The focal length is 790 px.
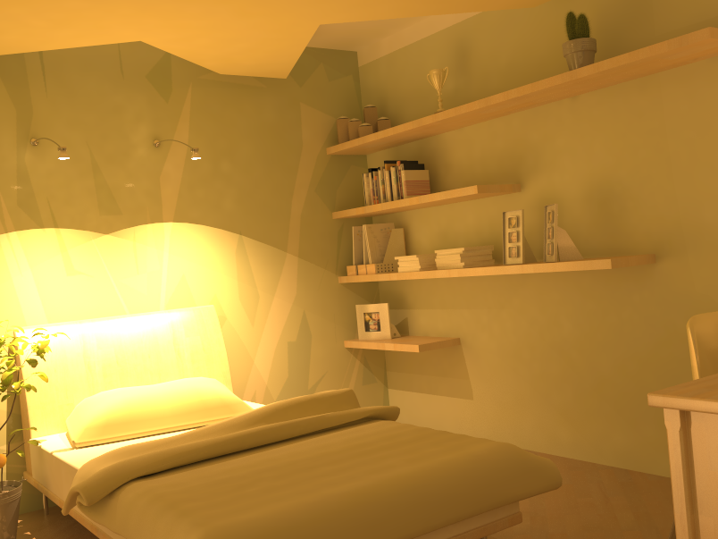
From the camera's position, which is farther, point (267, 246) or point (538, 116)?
point (267, 246)

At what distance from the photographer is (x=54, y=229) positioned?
13.2 ft

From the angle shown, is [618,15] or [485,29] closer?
[618,15]

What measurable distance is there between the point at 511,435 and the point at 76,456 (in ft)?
7.14

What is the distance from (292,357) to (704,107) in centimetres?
267

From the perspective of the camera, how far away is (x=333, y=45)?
16.0 ft

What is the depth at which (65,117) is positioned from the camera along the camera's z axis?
4065mm

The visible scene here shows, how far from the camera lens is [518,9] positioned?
390cm

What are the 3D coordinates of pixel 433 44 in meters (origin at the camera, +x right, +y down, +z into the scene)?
(0.42, -1.27, 4.46)

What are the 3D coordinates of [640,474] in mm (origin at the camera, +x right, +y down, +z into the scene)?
(1257, 912, 3492)

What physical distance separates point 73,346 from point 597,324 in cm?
252

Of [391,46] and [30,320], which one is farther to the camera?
[391,46]

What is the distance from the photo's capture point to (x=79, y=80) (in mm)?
4113

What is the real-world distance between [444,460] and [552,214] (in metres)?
1.54

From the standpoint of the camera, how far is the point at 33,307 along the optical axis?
3945 mm

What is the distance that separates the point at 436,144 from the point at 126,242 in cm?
178

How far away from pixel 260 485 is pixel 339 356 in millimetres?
2548

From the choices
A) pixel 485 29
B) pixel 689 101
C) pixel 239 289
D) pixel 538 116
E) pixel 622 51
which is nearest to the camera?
pixel 689 101

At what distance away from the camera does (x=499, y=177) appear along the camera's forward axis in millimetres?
4110

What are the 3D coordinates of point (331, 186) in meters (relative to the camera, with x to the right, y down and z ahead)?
(-0.17, -0.52, 4.93)

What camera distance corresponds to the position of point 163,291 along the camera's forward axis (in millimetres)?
4311

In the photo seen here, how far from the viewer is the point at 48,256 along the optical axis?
399 cm

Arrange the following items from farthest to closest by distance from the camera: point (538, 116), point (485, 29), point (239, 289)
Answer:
1. point (239, 289)
2. point (485, 29)
3. point (538, 116)
